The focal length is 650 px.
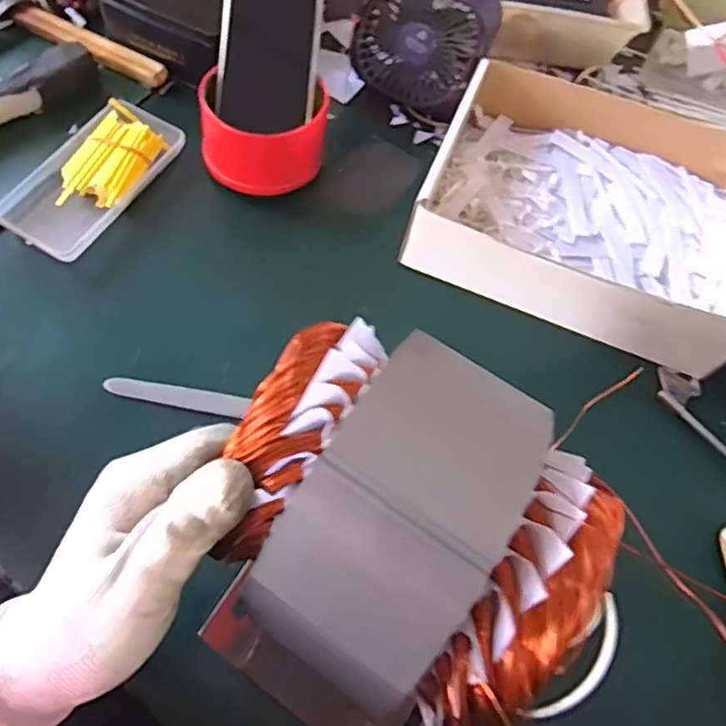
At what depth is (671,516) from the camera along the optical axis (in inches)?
18.39

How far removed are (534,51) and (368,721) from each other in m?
0.585

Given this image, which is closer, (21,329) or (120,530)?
(120,530)

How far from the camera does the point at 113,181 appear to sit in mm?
496

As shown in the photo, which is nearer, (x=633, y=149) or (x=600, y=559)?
(x=600, y=559)

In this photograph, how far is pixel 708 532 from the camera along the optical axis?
46.1 centimetres

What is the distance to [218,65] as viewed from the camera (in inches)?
19.63

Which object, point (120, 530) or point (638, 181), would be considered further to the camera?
point (638, 181)

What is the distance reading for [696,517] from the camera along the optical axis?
464 mm

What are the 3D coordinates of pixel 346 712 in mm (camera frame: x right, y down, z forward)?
(-12, 185, 371)

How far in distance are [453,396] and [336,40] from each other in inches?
20.17

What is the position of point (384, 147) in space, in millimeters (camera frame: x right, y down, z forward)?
(17, -197, 575)

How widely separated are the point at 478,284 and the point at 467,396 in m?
0.241

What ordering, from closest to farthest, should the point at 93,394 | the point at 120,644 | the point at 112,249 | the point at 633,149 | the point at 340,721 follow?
the point at 120,644 < the point at 340,721 < the point at 93,394 < the point at 112,249 < the point at 633,149

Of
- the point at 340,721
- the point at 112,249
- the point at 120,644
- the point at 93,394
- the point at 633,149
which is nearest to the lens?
the point at 120,644

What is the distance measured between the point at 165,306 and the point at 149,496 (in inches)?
9.78

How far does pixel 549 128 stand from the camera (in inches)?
21.82

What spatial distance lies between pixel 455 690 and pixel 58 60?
1.813 ft

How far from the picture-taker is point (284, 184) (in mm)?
517

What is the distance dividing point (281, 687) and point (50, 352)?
10.63 inches

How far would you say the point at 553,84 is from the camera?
0.534 m

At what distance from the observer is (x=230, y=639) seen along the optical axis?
37.2 cm

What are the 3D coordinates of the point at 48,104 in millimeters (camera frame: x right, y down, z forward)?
(-283, -233, 537)
